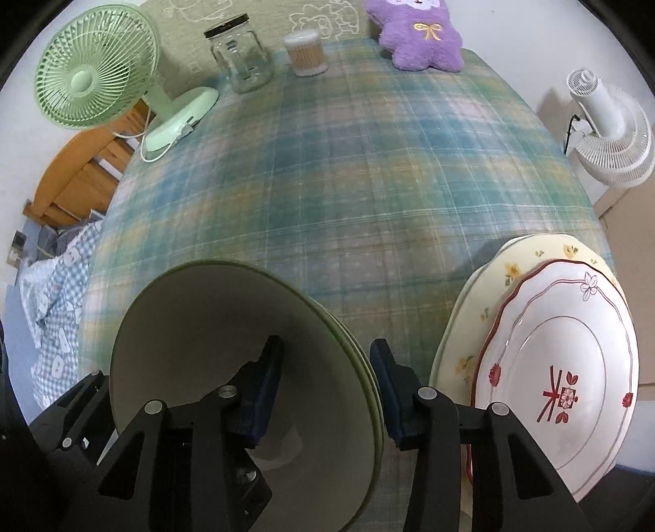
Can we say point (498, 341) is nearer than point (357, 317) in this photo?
Yes

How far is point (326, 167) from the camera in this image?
22.6 cm

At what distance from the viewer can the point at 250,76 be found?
0.941 ft

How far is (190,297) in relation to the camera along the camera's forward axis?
10.1cm

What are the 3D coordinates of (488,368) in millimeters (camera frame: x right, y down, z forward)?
(83, 45, 104)

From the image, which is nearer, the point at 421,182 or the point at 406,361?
the point at 406,361

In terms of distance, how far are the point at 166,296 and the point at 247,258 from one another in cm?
11.7

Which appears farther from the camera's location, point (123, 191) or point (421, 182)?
point (123, 191)

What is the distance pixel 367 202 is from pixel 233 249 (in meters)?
0.125

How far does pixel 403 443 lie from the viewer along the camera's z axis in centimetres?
6.3

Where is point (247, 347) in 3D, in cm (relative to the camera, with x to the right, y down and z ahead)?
(-4.0, 3.4, 12.1)

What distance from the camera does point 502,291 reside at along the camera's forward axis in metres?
0.120

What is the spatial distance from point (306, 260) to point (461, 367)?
136 millimetres

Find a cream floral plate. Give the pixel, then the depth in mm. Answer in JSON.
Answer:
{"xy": [491, 295], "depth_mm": 122}

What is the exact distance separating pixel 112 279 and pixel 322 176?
0.990ft

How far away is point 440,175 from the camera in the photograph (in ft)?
0.655

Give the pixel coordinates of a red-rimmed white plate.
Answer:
(565, 368)

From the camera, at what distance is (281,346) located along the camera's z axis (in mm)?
110

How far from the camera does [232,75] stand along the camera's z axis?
0.279 metres
